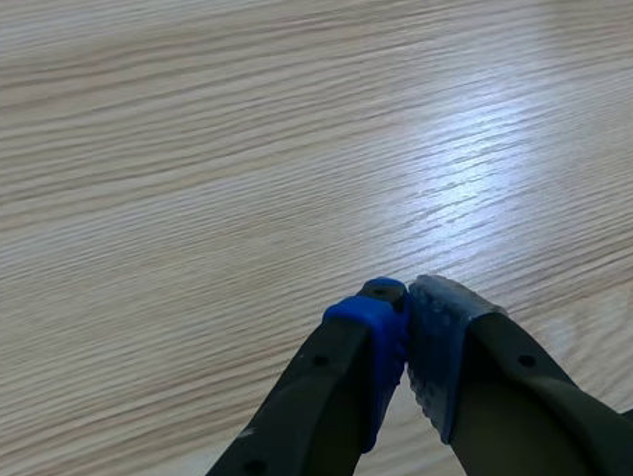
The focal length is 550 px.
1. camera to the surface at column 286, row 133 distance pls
209 mm
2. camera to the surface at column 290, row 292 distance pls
178 mm
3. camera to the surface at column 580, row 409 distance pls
81 mm
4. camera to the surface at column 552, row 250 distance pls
184 mm
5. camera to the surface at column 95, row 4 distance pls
241 mm
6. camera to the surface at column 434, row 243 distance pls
186 mm
